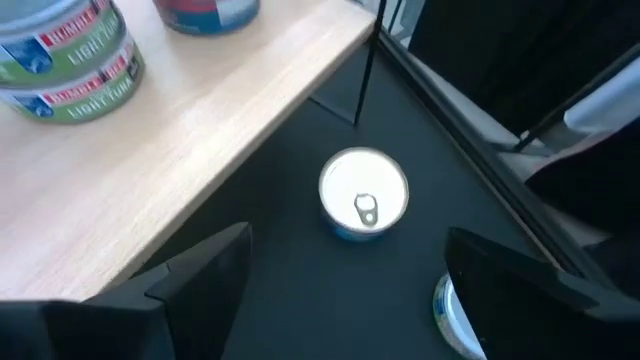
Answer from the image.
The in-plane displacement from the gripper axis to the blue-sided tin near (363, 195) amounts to 3cm to the right and 6cm down.
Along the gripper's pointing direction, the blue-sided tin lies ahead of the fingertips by 19cm.
